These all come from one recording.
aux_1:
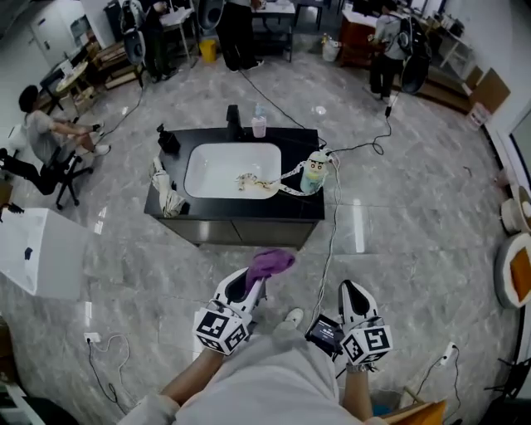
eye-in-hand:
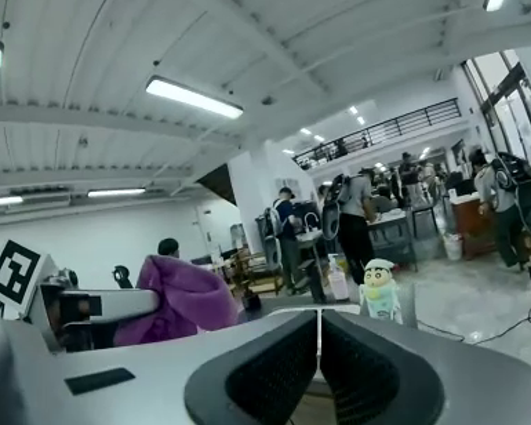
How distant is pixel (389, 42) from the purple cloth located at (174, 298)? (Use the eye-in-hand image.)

3.07 metres.

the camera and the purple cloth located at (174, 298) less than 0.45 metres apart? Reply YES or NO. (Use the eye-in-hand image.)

YES.

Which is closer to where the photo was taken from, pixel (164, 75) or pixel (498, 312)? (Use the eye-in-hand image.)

Pixel (498, 312).

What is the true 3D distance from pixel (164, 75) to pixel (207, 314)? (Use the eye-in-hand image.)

2.53 metres.

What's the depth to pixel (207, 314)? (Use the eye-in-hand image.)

0.21 metres.

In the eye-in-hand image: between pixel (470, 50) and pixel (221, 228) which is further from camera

Pixel (221, 228).

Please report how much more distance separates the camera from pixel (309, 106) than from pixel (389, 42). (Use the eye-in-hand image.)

1.20 metres.

